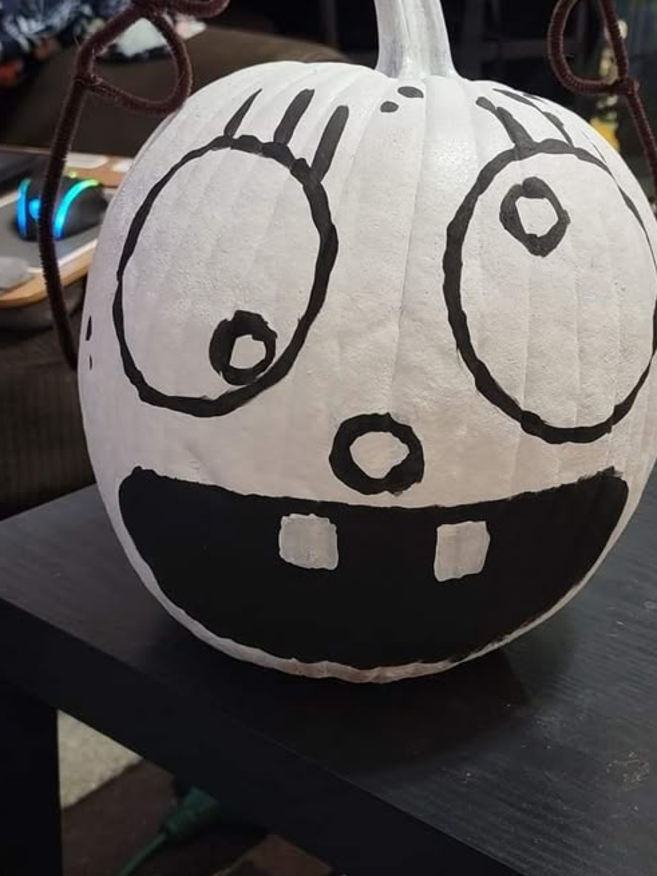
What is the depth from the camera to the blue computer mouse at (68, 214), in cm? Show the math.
Edge pixels: (14, 206), (107, 206)
True span parallel to the image plane ≈ 8.0 cm
Apparent span = 107 - 14 = 93 px
Focal length ≈ 1240 px
Depth = focal length × true span / apparent span = 1240 × 8.0 / 93 = 106.7 cm
